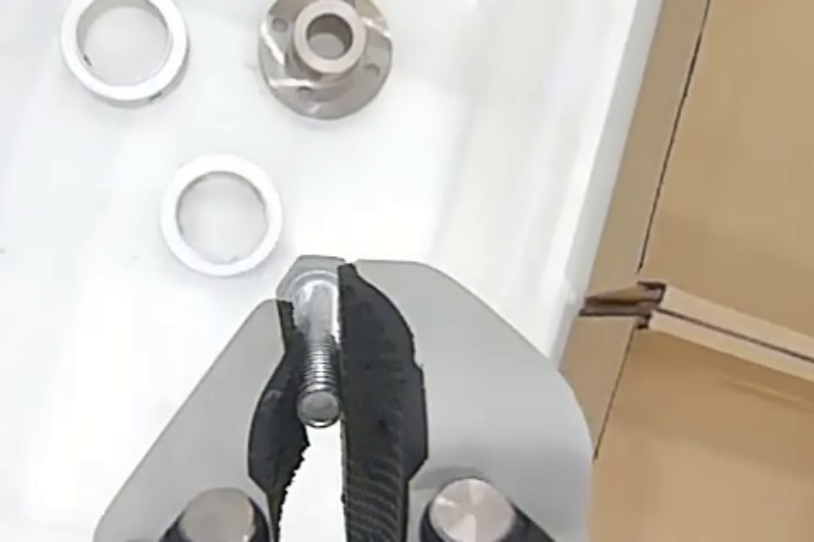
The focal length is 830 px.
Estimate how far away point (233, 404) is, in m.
0.107
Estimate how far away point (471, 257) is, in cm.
36.4
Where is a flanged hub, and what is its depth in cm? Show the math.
Location: (322, 48)
Edges: (264, 17), (382, 83)
Size in the image = √((382 - 264)² + (83 - 17)²) = 135 px
True size ≈ 5.5 cm
Distance from the camera = focal length · true size / size in the image = 830 · 5.5 / 135 = 33.8 cm
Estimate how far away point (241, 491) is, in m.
0.090
